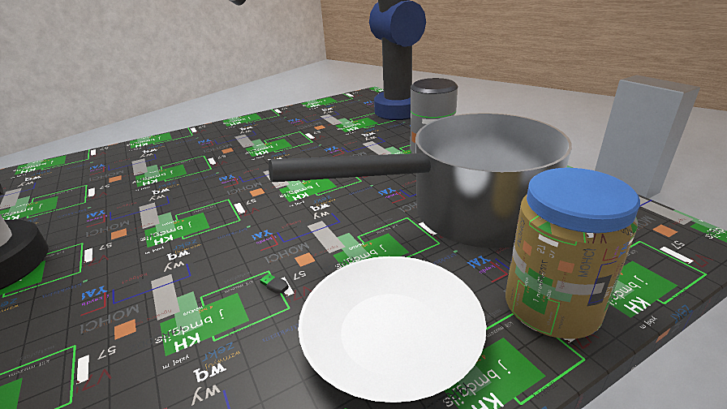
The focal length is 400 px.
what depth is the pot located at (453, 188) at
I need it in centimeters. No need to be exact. 42
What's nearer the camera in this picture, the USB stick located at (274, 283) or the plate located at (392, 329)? plate
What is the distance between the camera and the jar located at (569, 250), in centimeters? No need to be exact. 28
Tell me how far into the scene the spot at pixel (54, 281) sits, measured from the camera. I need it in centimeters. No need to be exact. 44
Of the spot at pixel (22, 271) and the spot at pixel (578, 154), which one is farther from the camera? spot at pixel (578, 154)
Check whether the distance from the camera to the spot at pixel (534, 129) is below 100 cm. Yes
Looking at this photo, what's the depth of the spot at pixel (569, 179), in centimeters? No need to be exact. 31
